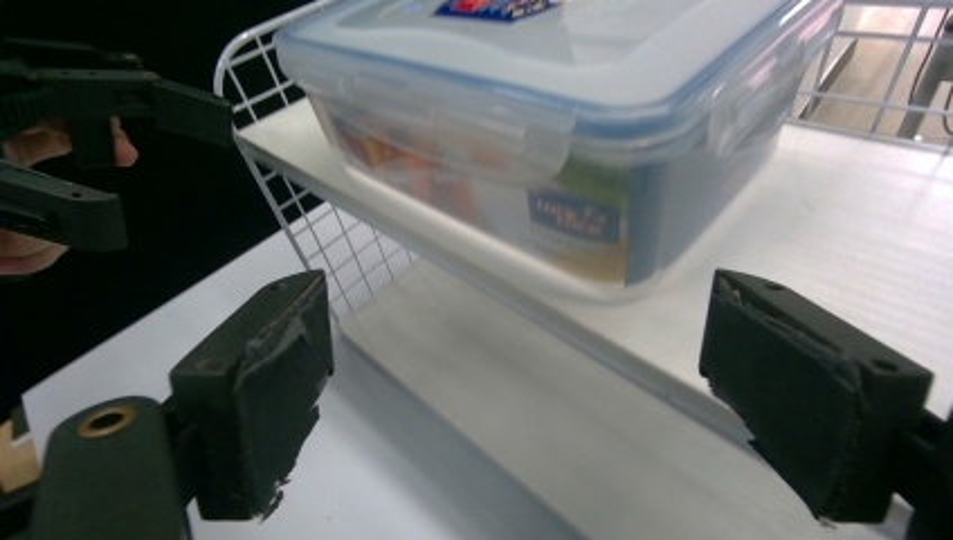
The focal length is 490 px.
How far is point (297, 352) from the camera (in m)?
0.082
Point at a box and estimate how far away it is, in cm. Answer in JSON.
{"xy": [569, 122], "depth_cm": 11.8}
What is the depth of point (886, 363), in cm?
6.3
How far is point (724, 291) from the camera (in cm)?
8.9
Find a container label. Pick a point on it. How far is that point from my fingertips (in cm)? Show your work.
Where the fingertips would meet: at (514, 298), depth ≈ 11.2 cm
Container label: at (581, 219), depth ≈ 14.4 cm
Ahead = object depth - fingertip depth = 14.4 - 11.2 = 3.2 cm
Right of the fingertips ≈ 2.2 cm
Down from the fingertips ≈ -2.1 cm
Total distance = √(ahead² + right² + down²) = √(3.2² + 2.2² + (-2.1)²) = 4.4 cm
